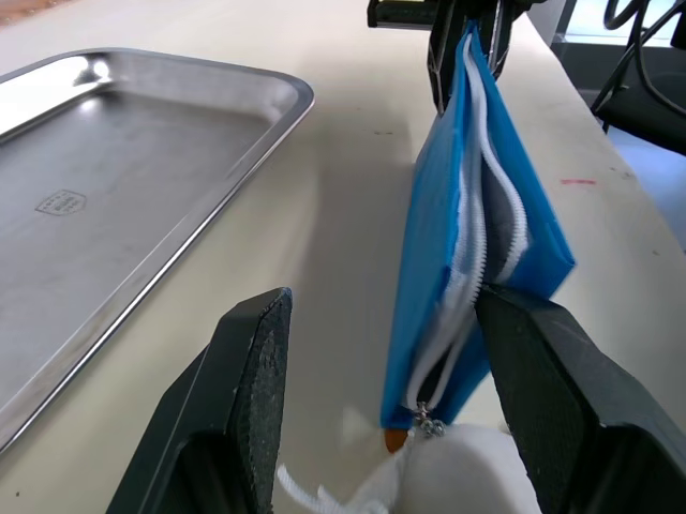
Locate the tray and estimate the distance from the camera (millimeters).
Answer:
[117,203], 231 millimeters

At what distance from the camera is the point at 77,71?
12.31 inches

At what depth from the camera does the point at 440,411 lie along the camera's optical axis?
0.12 meters

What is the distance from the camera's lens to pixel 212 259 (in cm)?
19.8

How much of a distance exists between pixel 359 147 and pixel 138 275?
6.24 inches

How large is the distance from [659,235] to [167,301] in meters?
0.24

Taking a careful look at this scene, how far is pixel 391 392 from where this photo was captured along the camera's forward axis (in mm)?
117

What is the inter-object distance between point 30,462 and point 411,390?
0.12m

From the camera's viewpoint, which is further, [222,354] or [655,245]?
[655,245]

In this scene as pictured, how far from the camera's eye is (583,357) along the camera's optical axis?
6.5 cm

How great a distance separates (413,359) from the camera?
0.342ft

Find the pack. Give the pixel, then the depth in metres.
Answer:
(472, 231), 0.092 metres

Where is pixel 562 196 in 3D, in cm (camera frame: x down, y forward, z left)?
(-3.5, 24.2, -12.6)

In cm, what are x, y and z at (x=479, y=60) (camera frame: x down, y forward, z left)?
(-7.1, 15.2, -4.9)

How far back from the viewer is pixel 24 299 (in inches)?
7.18

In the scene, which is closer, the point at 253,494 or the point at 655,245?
the point at 253,494

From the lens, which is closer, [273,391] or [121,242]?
[273,391]

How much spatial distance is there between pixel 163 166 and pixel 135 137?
0.05 meters

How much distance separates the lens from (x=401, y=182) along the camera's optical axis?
244mm
